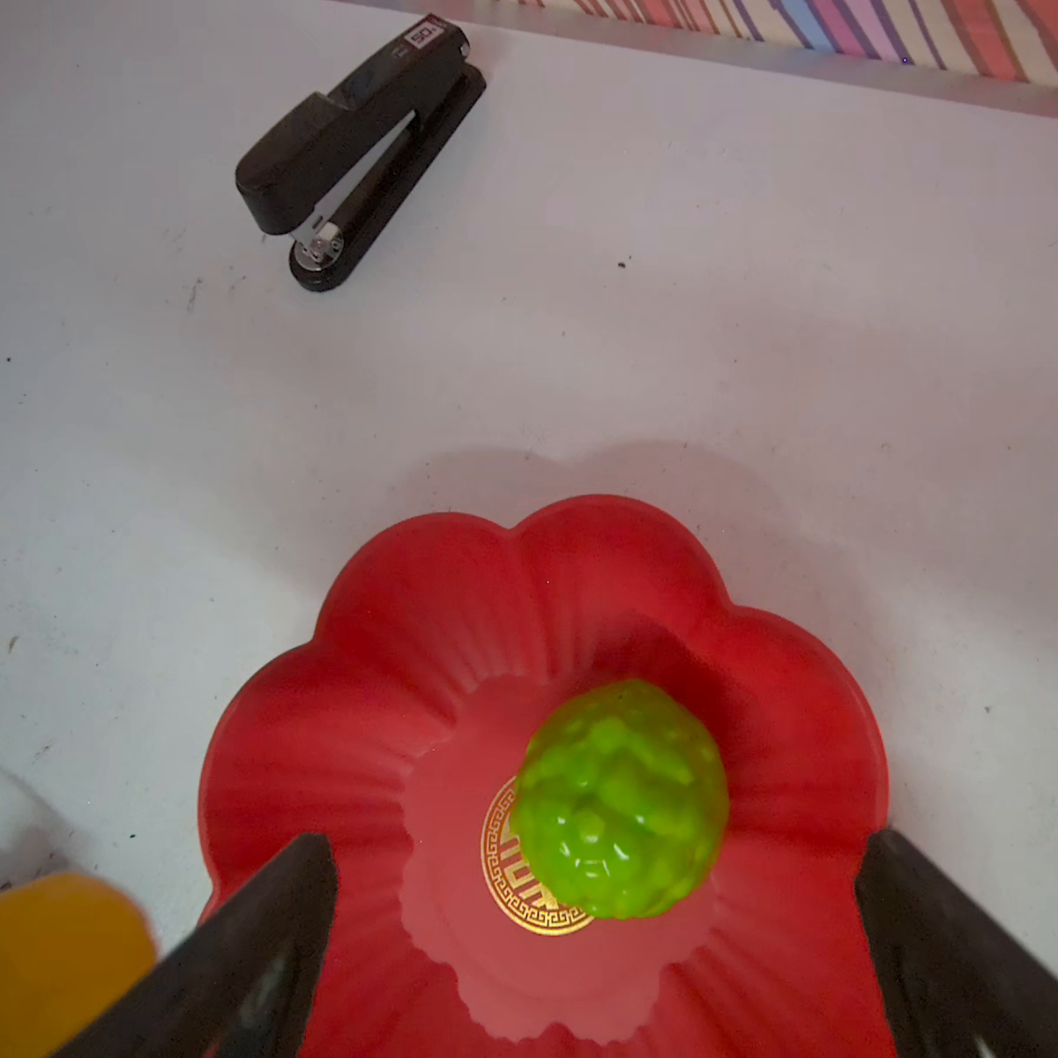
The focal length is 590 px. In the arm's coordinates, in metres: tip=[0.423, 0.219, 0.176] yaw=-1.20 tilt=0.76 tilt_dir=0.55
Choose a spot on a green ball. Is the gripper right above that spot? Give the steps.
Green ball: at (622, 809)
Going straight down, the gripper lands at: (639, 791)
Gap right in the image ≈ -0.006 m
Gap up in the image ≈ -0.004 m
Image right, in the arm's axes = (cos(yaw), sin(yaw)) = (cos(-1.20), sin(-1.20)) = (0.362, -0.932)
Image up, in the arm's axes = (-sin(yaw), cos(yaw)) = (0.932, 0.362)
Move = gap right × image right + gap up × image up = -0.006 × (0.362, -0.932) + (-0.004) × (0.932, 0.362) = (-0.006, 0.004) m
New position = tip + move = (0.423, 0.219) + (-0.006, 0.004) = (0.417, 0.223) m
Distance to move = √((-0.006)² + 0.004²) = 0.007 m
Lined up (within 0.02 m)? 0.007 < 0.02, so yes
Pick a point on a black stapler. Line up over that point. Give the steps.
Black stapler: at (327, 174)
Going straight down, the gripper lands at: (639, 791)
Gap right in the image ≈ -0.152 m
Gap up in the image ≈ 0.264 m
Image right, in the arm's axes = (cos(yaw), sin(yaw)) = (cos(-1.20), sin(-1.20)) = (0.362, -0.932)
Image up, in the arm's axes = (-sin(yaw), cos(yaw)) = (0.932, 0.362)
Move = gap right × image right + gap up × image up = -0.152 × (0.362, -0.932) + 0.264 × (0.932, 0.362) = (0.191, 0.237) m
New position = tip + move = (0.423, 0.219) + (0.191, 0.237) = (0.614, 0.456) m
Distance to move = √(0.191² + 0.237²) = 0.304 m
Lined up already (within 0.02 m)? 0.304 ≥ 0.02, so no
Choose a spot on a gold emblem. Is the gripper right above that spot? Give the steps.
Gold emblem: at (510, 883)
Going straight down, the gripper lands at: (639, 791)
Gap right in the image ≈ -0.061 m
Gap up in the image ≈ -0.042 m
Image right, in the arm's axes = (cos(yaw), sin(yaw)) = (cos(-1.20), sin(-1.20)) = (0.362, -0.932)
Image up, in the arm's axes = (-sin(yaw), cos(yaw)) = (0.932, 0.362)
Move = gap right × image right + gap up × image up = -0.061 × (0.362, -0.932) + (-0.042) × (0.932, 0.362) = (-0.061, 0.042) m
New position = tip + move = (0.423, 0.219) + (-0.061, 0.042) = (0.362, 0.261) m
Distance to move = √((-0.061)² + 0.042²) = 0.074 m
Lined up (within 0.02 m)? 0.074 ≥ 0.02, so no
